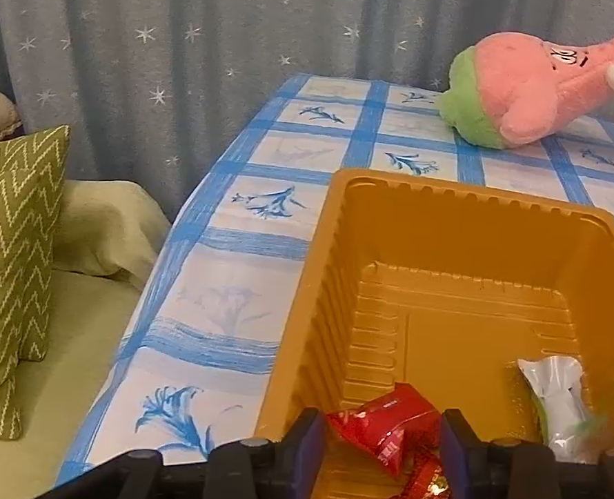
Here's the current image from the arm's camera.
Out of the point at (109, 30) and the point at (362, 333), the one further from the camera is the point at (109, 30).
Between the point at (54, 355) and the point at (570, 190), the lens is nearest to the point at (570, 190).
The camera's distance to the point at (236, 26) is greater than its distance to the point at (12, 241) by 12.5 centimetres.
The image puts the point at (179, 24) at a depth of 76.6 centimetres.
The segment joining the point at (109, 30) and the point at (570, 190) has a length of 77.4 centimetres.
